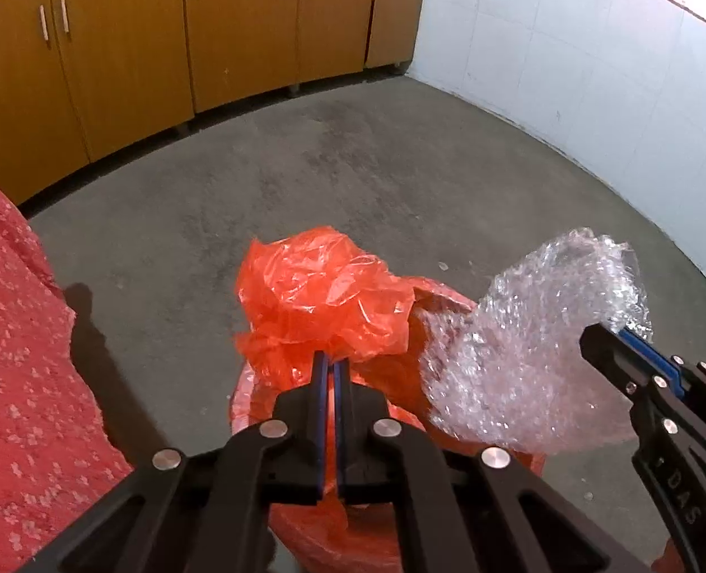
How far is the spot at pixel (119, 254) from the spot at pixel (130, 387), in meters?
approximately 0.339 m

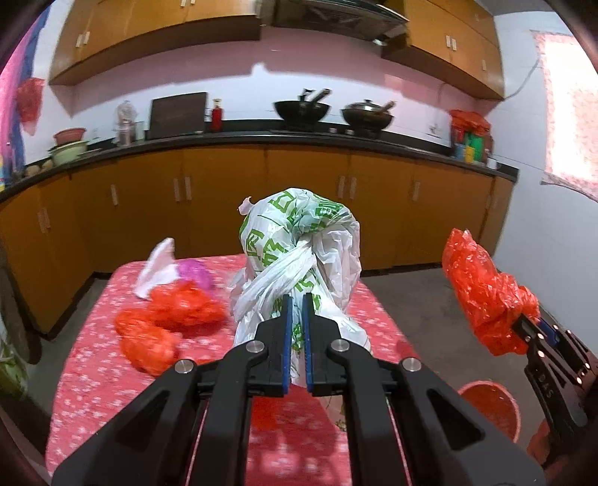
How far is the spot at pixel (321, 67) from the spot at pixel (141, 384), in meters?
approximately 1.752 m

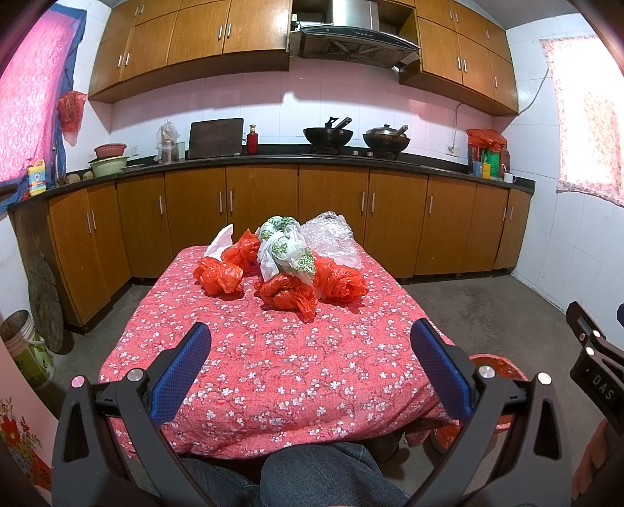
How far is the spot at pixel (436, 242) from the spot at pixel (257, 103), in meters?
approximately 1.590 m

